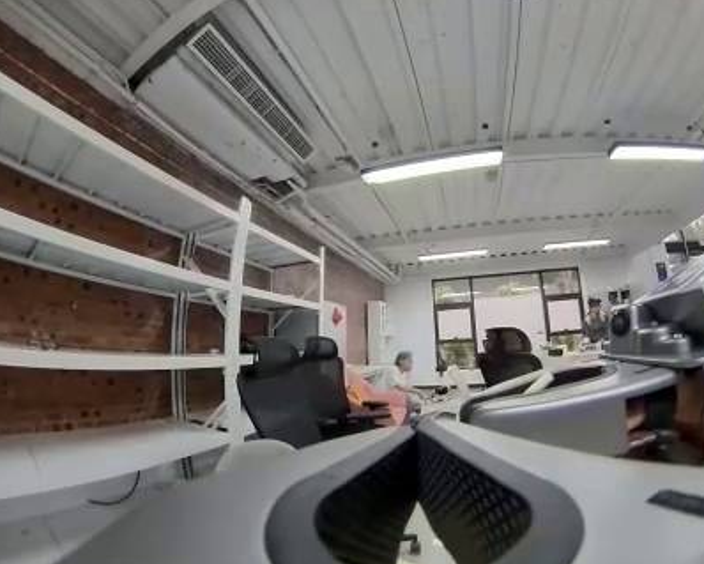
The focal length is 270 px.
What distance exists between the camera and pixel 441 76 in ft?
4.745

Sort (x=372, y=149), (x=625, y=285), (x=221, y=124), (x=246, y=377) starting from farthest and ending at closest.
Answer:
(x=625, y=285), (x=372, y=149), (x=221, y=124), (x=246, y=377)

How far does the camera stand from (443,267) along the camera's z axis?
455.2 cm

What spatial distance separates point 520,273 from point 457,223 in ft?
5.505

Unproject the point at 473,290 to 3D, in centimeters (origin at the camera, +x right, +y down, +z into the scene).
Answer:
(209.8, 14.2, 431.7)

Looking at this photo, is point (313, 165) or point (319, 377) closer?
point (319, 377)

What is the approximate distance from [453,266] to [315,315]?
3.086m

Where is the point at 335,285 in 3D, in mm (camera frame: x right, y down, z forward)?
(-239, 49, 3805)

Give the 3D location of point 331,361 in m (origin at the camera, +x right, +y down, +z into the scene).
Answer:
(-0.165, 0.608, 2.006)

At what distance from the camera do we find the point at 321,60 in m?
1.431

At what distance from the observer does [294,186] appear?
232.2cm

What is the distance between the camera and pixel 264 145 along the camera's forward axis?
180.4 cm

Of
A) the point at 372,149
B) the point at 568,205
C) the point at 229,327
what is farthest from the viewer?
the point at 568,205

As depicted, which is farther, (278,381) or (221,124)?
(221,124)

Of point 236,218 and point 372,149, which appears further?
point 372,149

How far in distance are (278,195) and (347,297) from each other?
2.022 m

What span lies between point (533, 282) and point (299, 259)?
3.942 meters

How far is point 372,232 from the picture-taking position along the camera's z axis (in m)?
4.002

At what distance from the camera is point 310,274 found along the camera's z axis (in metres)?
3.162

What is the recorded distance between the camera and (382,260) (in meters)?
4.624

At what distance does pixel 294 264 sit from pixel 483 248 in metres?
2.977

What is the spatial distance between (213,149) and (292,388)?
5.728ft

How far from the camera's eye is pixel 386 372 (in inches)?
117.43
